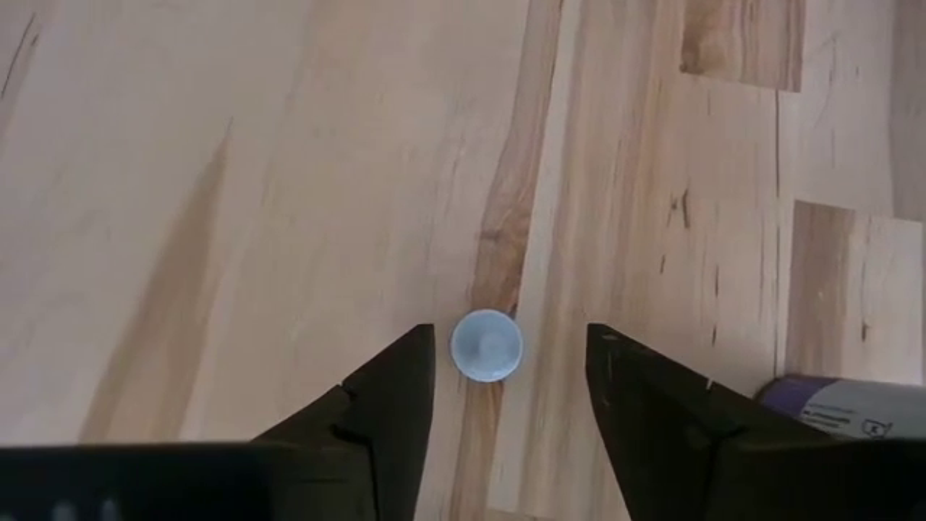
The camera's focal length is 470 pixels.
- left or right for the purple-labelled bottle located at (854, 403)
= right
- Estimate the vertical offset, in the gripper's own frame, from the end-effector axis to the purple-labelled bottle located at (854, 403). In metres, please. Number only. Positive means down.
= 0.017
